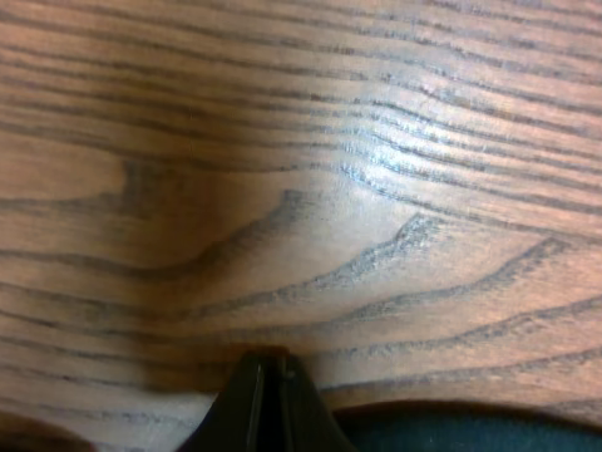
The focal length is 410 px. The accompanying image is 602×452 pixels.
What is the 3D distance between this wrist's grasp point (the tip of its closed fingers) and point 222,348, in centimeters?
1.2

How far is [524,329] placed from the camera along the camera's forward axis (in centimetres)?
10.1

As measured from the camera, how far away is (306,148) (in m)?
0.091

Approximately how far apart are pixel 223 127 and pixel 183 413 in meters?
0.069

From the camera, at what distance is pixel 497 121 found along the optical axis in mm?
93

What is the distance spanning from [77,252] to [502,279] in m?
0.099

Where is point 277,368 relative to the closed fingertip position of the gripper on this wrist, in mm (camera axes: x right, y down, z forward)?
(3, -1, 0)

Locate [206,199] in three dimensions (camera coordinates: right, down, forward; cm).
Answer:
(-2.1, -0.6, 9.1)

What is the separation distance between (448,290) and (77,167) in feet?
0.294

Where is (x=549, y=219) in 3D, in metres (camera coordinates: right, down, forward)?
(0.057, -0.002, 0.098)

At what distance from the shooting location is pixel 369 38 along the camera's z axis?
89 mm

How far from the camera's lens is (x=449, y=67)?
0.298ft

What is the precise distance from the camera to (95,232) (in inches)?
3.53

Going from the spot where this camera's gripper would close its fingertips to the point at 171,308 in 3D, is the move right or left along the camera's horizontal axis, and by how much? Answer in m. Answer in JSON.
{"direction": "left", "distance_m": 0.022}

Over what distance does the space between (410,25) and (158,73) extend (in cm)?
5.5

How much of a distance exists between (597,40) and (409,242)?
2.33 inches

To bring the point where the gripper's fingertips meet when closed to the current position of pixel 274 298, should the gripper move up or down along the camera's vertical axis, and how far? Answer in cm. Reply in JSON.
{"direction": "up", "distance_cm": 1.7}

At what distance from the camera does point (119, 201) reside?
0.089 meters

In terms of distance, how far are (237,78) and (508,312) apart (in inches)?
3.26

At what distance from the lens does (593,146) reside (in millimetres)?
96

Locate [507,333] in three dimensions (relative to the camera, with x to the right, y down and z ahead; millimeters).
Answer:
(49, 26, 101)

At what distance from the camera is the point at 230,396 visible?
0.228 ft
